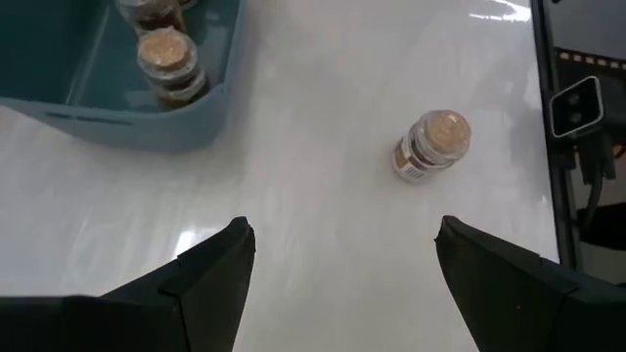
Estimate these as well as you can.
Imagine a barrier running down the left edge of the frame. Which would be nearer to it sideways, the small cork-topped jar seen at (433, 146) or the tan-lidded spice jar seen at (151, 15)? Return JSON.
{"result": "the tan-lidded spice jar"}
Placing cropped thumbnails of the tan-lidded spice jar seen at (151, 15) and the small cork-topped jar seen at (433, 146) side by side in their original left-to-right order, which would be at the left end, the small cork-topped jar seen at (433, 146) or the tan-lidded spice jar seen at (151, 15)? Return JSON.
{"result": "the tan-lidded spice jar"}
